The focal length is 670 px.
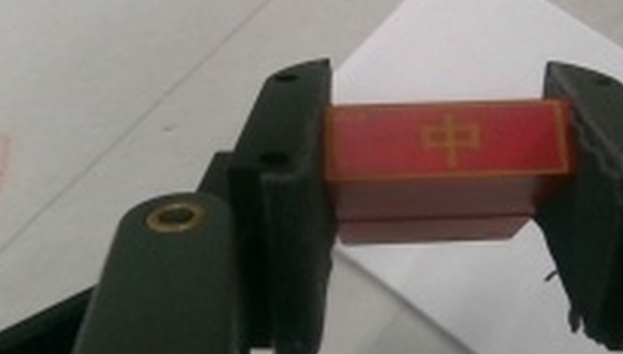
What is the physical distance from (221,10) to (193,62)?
0.81 inches

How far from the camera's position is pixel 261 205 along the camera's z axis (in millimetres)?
81

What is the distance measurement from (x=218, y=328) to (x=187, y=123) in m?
0.140

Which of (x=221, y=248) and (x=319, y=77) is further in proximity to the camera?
(x=319, y=77)

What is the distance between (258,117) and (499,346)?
10.4 cm

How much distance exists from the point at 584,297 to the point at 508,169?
0.020 meters

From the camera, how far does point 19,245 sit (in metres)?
0.183

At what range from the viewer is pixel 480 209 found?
0.336ft

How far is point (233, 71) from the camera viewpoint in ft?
0.666

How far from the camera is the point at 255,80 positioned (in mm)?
202

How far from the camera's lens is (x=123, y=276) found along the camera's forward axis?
7.0cm

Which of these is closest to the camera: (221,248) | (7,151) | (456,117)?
(221,248)

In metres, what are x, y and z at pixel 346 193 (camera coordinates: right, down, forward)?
(0.005, 0.002, 0.096)

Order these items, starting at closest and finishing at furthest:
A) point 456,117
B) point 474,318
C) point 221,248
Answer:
point 221,248 → point 456,117 → point 474,318

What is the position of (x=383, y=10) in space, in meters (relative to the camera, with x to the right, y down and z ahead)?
(0.023, -0.053, 0.211)

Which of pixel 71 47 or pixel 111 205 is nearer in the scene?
pixel 111 205

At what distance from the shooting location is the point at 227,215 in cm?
8.0

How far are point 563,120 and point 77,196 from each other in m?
0.138

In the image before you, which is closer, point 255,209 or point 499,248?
point 255,209

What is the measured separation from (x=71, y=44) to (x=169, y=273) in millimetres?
158

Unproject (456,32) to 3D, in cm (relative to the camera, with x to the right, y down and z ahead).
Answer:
(4.6, -4.6, 20.5)

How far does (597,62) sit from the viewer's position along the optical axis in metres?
0.200

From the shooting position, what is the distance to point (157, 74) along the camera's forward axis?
204 mm
